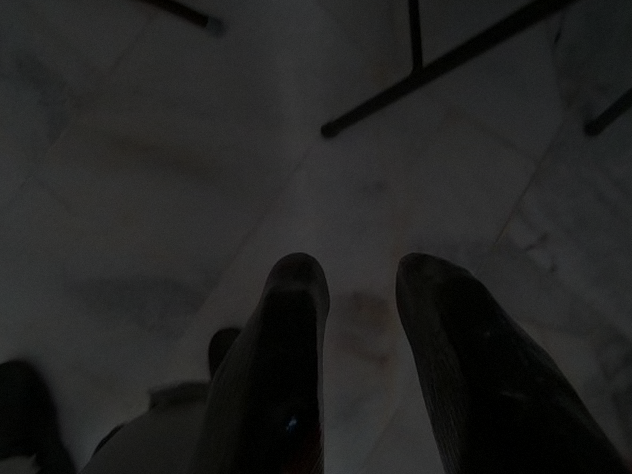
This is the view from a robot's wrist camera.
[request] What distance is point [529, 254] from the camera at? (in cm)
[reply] The depth is 68.0 cm.
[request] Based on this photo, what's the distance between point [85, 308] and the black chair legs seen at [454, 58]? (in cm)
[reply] 59.0 cm
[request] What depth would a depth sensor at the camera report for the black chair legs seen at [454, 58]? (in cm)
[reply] Roughly 46.7 cm.
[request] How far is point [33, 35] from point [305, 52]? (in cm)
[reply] Roughly 42.3 cm in a straight line.
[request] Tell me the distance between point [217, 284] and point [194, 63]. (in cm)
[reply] About 34.9 cm apart.
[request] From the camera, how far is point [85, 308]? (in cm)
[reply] Around 62.2 cm.
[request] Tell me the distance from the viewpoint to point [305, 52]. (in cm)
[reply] Approximately 68.8 cm.
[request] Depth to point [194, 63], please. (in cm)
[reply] About 67.4 cm.
